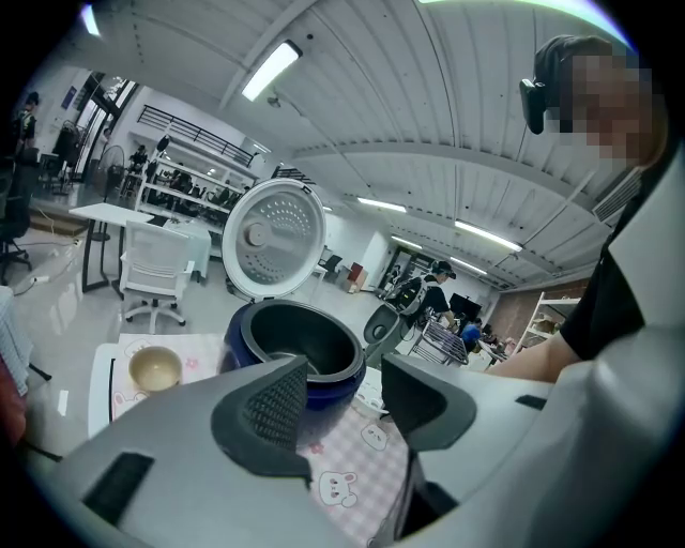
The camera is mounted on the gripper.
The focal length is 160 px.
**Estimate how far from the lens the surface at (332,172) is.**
3447mm.

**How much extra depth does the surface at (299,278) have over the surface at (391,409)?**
354mm.

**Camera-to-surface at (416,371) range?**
68mm.

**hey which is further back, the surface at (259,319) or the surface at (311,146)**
The surface at (311,146).

